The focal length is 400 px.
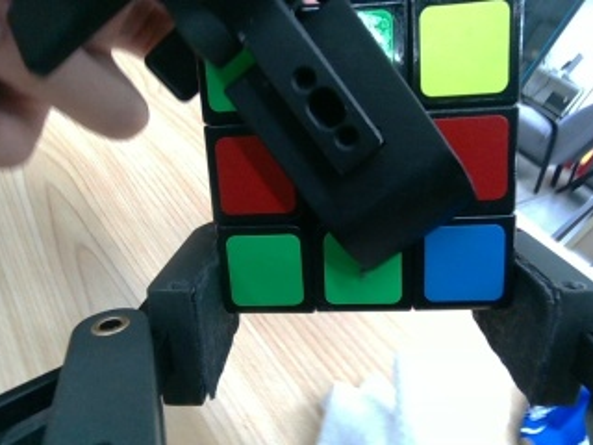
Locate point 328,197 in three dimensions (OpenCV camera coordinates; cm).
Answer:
(0.5, -0.4, 6.4)

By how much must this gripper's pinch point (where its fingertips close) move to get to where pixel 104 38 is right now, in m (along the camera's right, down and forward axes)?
(-0.072, -0.060, 0.009)

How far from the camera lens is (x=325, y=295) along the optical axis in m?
0.091

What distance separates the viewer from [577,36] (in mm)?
3235

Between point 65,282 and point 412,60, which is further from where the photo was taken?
point 65,282

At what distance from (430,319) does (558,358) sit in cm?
20.0

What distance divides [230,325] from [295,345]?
0.410 feet

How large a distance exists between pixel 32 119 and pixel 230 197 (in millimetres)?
88

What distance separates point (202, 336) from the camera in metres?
0.072

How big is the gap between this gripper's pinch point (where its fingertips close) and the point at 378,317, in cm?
14.5

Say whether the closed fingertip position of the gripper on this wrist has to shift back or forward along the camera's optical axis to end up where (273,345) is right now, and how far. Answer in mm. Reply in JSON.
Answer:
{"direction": "forward", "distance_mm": 88}

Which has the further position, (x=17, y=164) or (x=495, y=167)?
(x=17, y=164)

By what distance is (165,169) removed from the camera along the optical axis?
11.01 inches

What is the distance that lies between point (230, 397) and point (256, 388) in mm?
12

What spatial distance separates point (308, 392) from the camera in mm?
186

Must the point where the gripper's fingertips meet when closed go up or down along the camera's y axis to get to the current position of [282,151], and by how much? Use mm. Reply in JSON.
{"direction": "up", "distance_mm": 18}

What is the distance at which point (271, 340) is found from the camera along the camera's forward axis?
7.92 inches

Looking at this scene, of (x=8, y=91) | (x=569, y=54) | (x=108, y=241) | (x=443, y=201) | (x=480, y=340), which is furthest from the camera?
(x=569, y=54)

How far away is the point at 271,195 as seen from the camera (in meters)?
0.072

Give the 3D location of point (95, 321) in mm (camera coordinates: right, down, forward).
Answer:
(-33, 16, 68)

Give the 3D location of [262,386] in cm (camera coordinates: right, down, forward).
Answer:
(-1.5, 7.3, 18.0)

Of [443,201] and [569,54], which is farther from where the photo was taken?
[569,54]

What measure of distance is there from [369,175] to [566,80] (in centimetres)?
409.1

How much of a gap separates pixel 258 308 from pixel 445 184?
4.2 cm

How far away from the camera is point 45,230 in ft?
0.667

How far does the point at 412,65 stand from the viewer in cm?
7.7

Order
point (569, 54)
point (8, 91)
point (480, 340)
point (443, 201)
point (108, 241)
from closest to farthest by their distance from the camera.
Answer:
point (443, 201)
point (8, 91)
point (108, 241)
point (480, 340)
point (569, 54)
